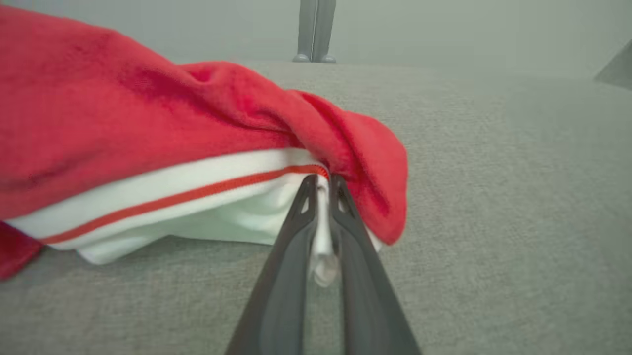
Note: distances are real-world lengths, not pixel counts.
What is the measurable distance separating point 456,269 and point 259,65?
25.3 centimetres

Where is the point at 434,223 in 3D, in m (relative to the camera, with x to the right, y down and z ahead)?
(0.072, 0.032, 0.145)

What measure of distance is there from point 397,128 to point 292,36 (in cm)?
43.0

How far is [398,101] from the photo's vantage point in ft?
0.771

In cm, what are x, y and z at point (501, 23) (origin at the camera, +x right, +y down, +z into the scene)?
(44.7, -35.4, 55.3)

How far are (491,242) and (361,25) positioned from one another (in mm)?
527

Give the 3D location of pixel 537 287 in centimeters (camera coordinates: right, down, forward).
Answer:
(12.4, 6.5, 12.8)

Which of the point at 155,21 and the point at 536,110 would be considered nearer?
the point at 536,110

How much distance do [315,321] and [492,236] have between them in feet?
0.389

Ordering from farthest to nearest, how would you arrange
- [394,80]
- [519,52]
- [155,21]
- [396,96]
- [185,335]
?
[519,52] → [155,21] → [394,80] → [396,96] → [185,335]

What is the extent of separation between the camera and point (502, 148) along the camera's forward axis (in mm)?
205

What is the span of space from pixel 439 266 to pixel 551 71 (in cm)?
90.0

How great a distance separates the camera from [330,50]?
560 millimetres

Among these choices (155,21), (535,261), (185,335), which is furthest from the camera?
(155,21)

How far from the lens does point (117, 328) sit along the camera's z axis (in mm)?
94

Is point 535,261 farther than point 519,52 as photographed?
No

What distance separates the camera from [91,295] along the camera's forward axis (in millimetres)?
100

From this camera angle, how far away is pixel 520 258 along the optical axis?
137mm

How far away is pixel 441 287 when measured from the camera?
12.1cm

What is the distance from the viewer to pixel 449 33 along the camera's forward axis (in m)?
0.558

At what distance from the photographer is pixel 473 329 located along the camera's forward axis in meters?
0.111

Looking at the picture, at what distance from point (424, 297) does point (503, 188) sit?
0.112 m

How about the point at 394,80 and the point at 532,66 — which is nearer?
the point at 394,80
